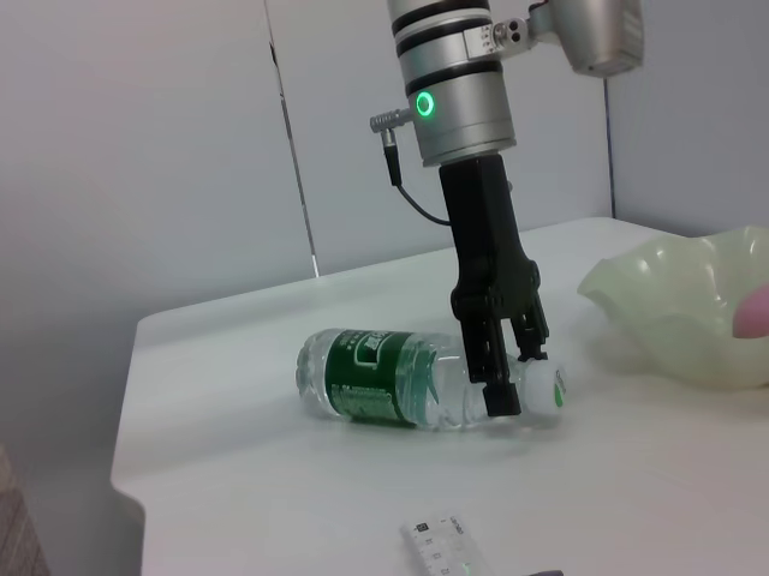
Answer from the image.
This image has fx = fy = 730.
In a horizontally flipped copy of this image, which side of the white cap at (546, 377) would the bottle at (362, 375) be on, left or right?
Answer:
Right
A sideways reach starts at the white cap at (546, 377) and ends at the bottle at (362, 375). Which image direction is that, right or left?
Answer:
Left
